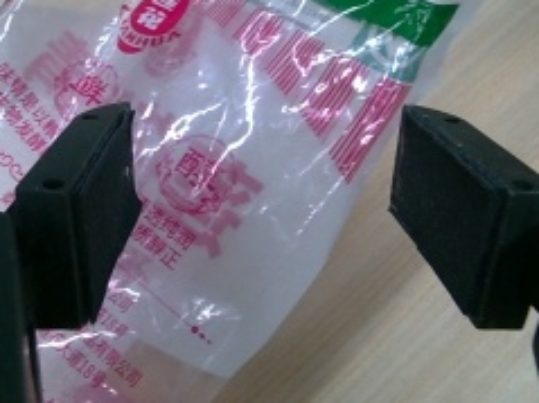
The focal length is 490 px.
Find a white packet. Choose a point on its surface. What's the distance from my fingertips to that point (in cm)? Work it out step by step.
Where the fingertips would meet: pixel (277, 150), depth ≈ 11.2 cm
White packet: pixel (260, 41), depth ≈ 12.9 cm
Ahead = object depth - fingertip depth = 12.9 - 11.2 = 1.7 cm
Right of the fingertips ≈ -0.3 cm
Down from the fingertips ≈ -2.8 cm
Distance = √(ahead² + right² + down²) = √(1.7² + (-0.3)² + (-2.8)²) = 3.3 cm
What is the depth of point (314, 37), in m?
0.125
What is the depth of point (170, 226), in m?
0.119
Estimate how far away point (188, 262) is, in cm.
11.6
